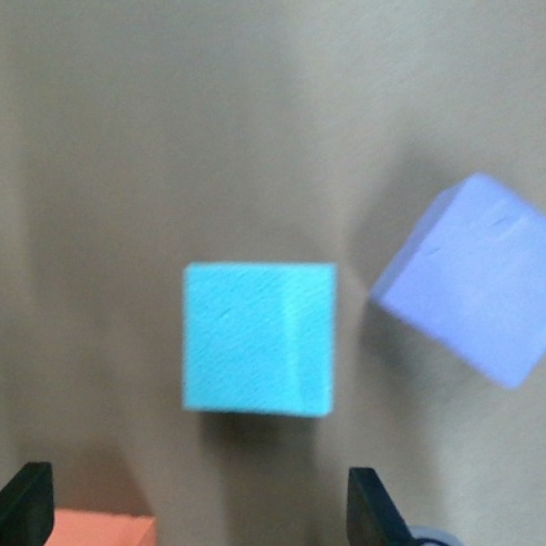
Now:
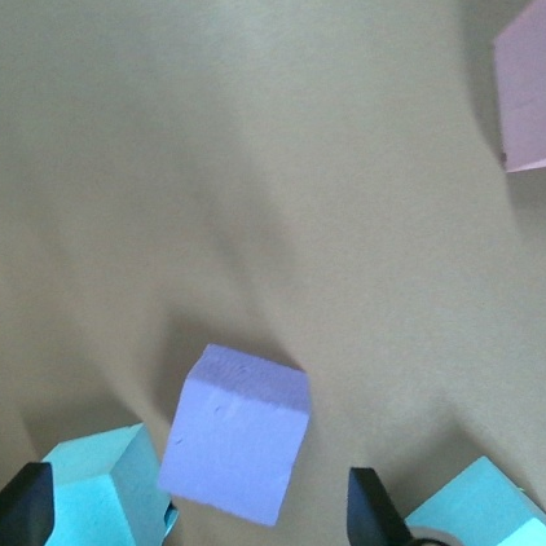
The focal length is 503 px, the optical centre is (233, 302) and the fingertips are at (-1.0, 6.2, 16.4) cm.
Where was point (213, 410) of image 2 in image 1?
[492, 223]
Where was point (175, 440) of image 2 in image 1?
[427, 250]
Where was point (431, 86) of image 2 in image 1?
out of view
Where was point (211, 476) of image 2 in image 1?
[458, 306]
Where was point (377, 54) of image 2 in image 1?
out of view
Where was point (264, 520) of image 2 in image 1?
[508, 376]
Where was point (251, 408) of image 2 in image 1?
[542, 230]
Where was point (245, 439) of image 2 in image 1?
[520, 267]
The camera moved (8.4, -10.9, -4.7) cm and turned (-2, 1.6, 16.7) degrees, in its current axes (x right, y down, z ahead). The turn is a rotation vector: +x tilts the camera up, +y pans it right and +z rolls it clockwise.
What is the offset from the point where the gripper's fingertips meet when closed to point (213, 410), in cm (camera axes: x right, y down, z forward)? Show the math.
Match in image 1: (492, 223)
Lens distortion: small
Without the rotation = (492, 223) rotated by (2, -1.6, -16.7) degrees = (441, 137)
Disparity in y = 137 − 410 = -273 px
Pixels from centre = 137 − 302 = -165 px
Depth = (focal length × move down − pixels from centre × move ahead) ÷ disparity = (503 × (-10.9) − (-165) × (-4.7)) ÷ (-273) = (-5482.7 − 775.5) ÷ (-273) = -6258.2 ÷ (-273) = 22.9 cm
Right of the camera = (x − centre x) × depth ÷ focal length = (213 − 233) × 22.9 ÷ 503 = -0.9 cm
Down from the camera = (y − centre y) × depth ÷ focal length = (410 − 302) × 22.9 ÷ 503 = 4.9 cm
From the fingertips = (right, down, depth) − fingertips = (-0.9, 4.9, 22.9) − (-1.0, 6.2, 16.4) = (0.1, -1.3, 6.5) cm
Would the fingertips close on that exact spot? no
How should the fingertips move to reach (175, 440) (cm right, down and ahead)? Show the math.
Match in image 1: (427, 250)
Lens distortion: small
Without the rotation = (427, 250) rotated by (2, -1.6, -16.7) degrees = (387, 182)
Disparity in y = 182 − 440 = -258 px
Pixels from centre = 182 − 302 = -120 px
Depth = (focal length × move down − pixels from centre × move ahead) ÷ disparity = (503 × (-10.9) − (-120) × (-4.7)) ÷ (-258) = (-5482.7 − 564) ÷ (-258) = -6046.7 ÷ (-258) = 23.4 cm
Right of the camera = (x − centre x) × depth ÷ focal length = (175 − 233) × 23.4 ÷ 503 = -2.7 cm
Down from the camera = (y − centre y) × depth ÷ focal length = (440 − 302) × 23.4 ÷ 503 = 6.4 cm
From the fingertips = (right, down, depth) − fingertips = (-2.7, 6.4, 23.4) − (-1.0, 6.2, 16.4) = (-1.7, 0.2, 7.0) cm
Would the fingertips close on that exact spot? no
